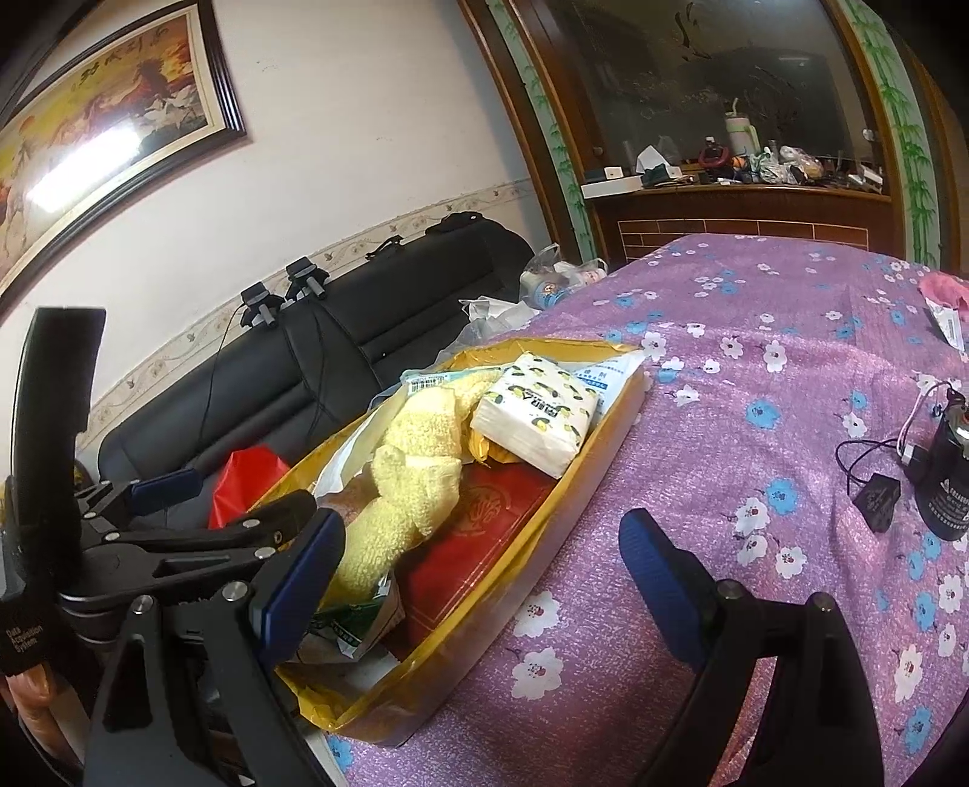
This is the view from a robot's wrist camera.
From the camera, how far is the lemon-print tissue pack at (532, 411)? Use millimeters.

Around 185 millimeters

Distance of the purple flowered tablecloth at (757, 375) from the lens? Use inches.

Around 9.6 inches

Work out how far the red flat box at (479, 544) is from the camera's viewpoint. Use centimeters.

Around 17.6 centimeters

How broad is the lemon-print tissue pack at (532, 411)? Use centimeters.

Around 5.5 centimeters

